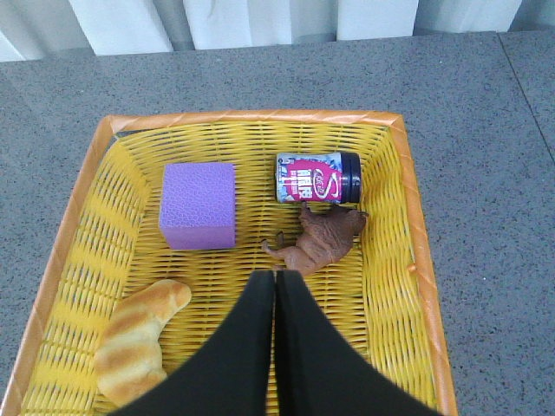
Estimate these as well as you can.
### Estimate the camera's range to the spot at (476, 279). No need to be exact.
384 mm

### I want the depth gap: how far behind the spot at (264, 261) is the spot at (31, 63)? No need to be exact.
147 mm

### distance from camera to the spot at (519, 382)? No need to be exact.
341 mm

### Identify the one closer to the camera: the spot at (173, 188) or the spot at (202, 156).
The spot at (173, 188)

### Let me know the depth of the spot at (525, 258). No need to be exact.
392 mm

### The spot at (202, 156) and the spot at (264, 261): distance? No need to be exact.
122 mm

